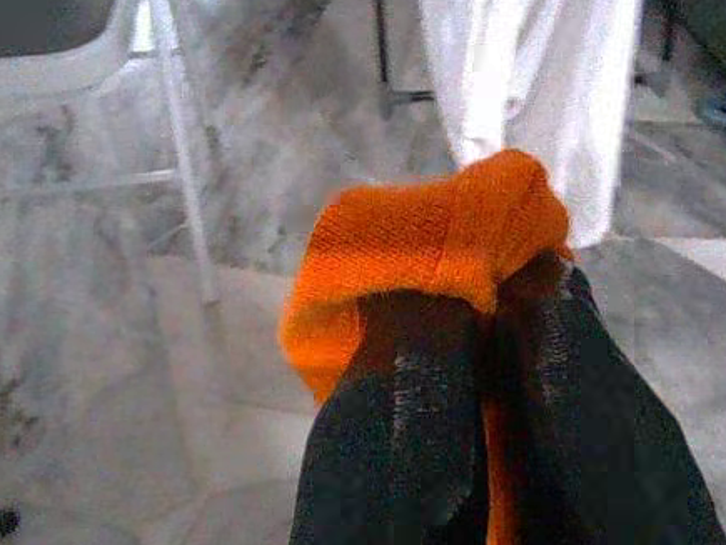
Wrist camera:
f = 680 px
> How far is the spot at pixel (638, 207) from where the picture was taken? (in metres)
~1.007 meters
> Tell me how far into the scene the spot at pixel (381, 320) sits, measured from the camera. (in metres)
~0.076 meters
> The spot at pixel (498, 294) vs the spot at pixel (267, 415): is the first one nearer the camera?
Yes
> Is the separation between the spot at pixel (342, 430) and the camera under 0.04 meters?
No
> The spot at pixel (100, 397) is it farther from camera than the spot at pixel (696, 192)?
No
